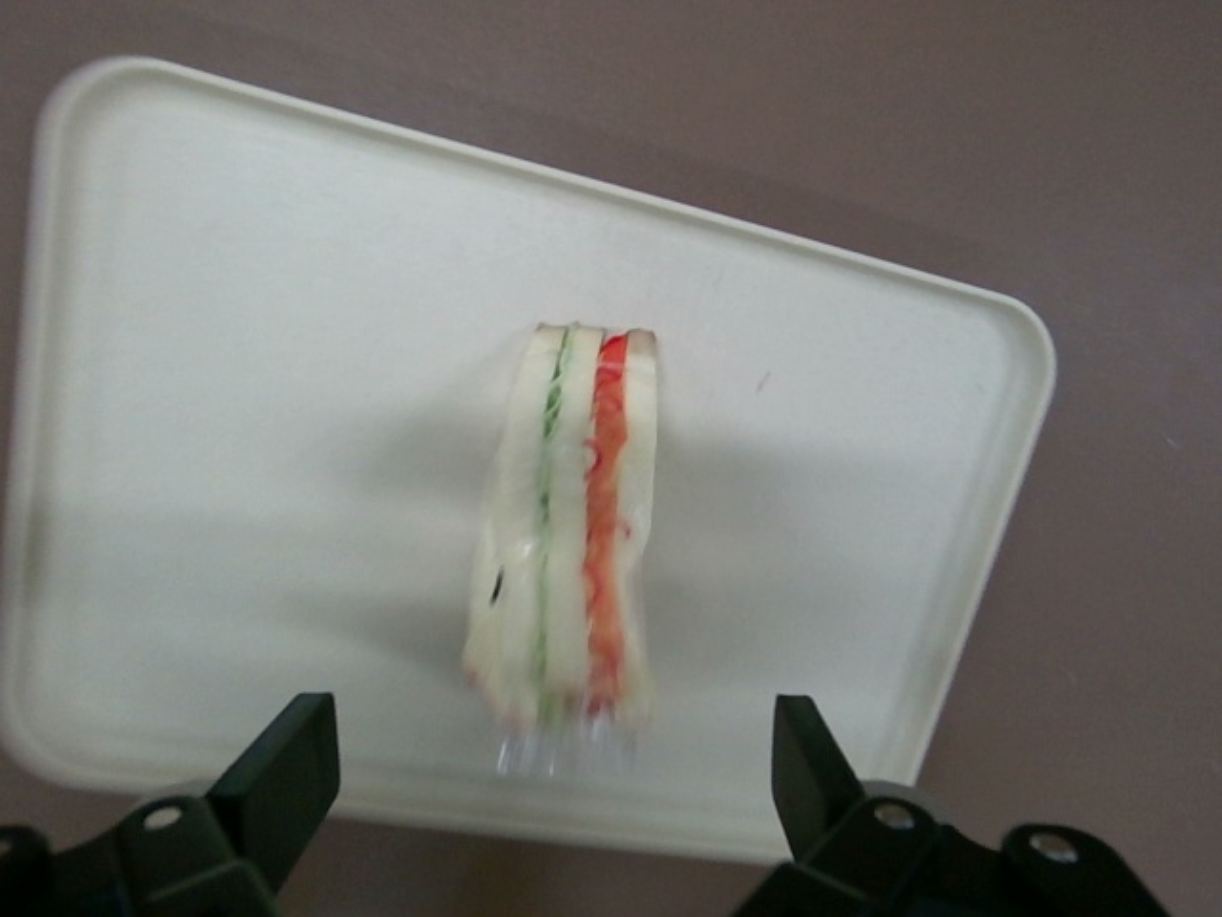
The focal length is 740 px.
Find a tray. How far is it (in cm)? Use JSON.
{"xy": [231, 383], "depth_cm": 26.8}
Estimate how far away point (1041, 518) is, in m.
0.336
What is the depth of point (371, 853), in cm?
32.3
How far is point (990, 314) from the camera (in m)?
0.308
